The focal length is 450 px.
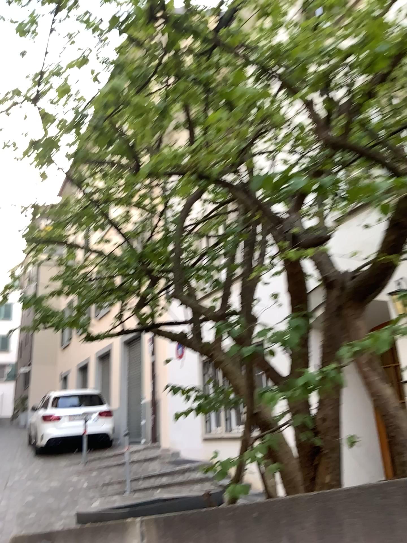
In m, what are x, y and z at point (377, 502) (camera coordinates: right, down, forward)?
(0.39, 0.53, 1.03)

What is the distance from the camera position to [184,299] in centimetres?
223

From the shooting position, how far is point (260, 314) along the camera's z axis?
119 inches

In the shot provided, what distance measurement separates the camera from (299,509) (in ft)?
3.90

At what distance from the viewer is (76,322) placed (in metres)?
2.64

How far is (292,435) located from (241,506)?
57cm

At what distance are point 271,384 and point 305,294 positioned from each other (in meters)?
0.47

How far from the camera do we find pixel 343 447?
1576 mm

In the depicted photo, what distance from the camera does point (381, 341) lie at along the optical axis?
1024mm

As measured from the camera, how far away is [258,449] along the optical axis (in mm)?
2023

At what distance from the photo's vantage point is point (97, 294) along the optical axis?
2539 millimetres

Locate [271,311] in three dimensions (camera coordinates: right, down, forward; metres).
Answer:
(0.44, 0.28, 3.00)

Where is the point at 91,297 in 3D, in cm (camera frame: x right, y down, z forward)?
(-63, 15, 252)

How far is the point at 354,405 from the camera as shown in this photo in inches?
64.4

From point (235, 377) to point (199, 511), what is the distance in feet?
2.86

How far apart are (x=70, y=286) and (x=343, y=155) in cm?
155
